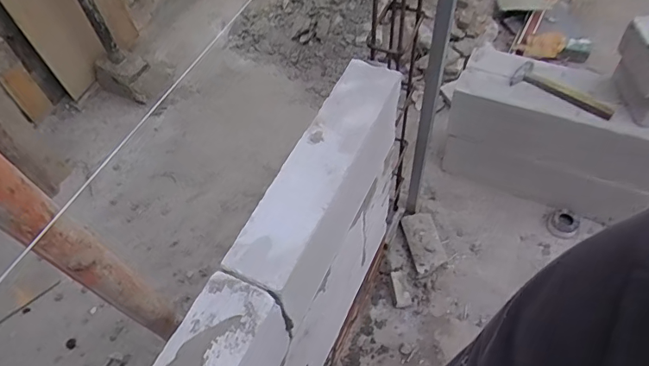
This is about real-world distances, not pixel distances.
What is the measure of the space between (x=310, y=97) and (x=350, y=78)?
116.2 cm

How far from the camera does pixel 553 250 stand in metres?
1.528

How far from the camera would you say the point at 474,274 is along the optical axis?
151.7cm

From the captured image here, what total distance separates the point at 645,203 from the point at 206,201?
4.523 feet

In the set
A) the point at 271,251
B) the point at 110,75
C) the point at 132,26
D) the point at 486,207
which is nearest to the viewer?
the point at 271,251

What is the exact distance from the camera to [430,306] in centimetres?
145.8

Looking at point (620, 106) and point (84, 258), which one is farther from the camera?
point (620, 106)

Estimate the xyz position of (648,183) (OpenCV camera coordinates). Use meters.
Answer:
(0.910, 0.001, 1.379)

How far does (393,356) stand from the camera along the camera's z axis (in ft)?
4.559

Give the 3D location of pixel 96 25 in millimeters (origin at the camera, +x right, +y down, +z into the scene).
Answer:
(-853, -589, 1835)

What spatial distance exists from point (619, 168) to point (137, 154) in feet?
5.304

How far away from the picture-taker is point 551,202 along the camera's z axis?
5.070ft

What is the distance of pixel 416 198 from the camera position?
1.626 metres

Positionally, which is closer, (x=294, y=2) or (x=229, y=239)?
(x=229, y=239)

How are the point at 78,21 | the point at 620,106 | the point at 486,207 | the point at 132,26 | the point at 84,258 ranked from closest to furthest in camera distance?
the point at 84,258, the point at 620,106, the point at 486,207, the point at 78,21, the point at 132,26

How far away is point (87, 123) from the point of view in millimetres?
2037

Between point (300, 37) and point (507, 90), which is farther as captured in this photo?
point (300, 37)

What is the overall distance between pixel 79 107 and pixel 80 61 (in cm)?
19.9

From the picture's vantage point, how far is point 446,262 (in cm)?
151.3

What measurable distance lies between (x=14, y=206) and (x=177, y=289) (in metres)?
1.190

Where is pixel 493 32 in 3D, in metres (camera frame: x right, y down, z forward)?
(0.686, -0.613, 1.998)

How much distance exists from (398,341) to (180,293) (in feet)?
2.232

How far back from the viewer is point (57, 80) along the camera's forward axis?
1906mm
